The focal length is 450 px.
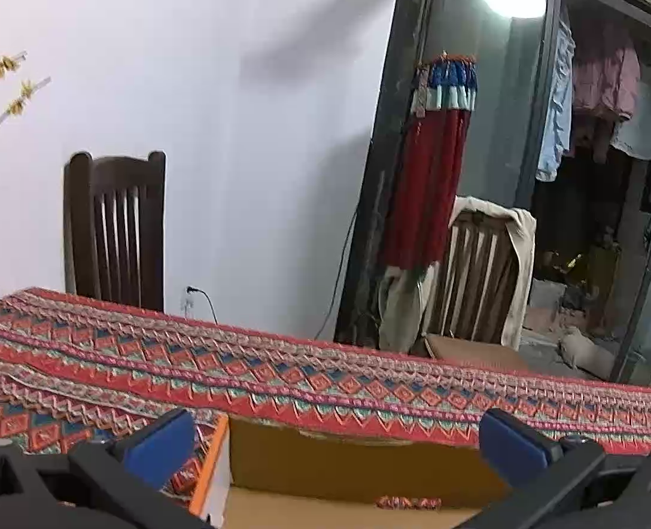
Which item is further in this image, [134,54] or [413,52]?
[413,52]

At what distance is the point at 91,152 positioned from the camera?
80.3cm

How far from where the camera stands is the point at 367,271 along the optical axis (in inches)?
71.22

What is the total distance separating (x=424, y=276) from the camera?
153.6cm

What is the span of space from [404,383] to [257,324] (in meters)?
1.49

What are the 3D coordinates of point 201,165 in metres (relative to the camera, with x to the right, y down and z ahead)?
(-0.443, -0.359, 1.538)

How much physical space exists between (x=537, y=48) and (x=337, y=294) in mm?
1562

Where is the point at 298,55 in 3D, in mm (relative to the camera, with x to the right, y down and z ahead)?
(-119, -892, 1760)

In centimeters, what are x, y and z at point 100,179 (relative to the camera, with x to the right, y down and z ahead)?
(-44.9, -17.6, 80.5)

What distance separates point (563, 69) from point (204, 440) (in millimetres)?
2759

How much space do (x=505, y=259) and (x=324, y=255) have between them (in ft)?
2.54

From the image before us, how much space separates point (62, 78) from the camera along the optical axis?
2.093 feet

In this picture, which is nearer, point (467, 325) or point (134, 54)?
point (134, 54)

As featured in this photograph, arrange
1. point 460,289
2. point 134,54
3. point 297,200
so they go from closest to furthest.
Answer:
point 134,54, point 460,289, point 297,200

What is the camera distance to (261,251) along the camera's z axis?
1.94m

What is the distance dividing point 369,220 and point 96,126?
1.20m

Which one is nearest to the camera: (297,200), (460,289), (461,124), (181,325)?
(181,325)

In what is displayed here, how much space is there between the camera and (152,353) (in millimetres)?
531

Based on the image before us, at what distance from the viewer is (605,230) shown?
11.399ft

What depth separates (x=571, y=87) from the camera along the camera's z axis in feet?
7.68

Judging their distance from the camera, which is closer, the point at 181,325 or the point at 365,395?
the point at 365,395

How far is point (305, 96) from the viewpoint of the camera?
180.6cm

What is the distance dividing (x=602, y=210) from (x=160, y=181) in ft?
12.23
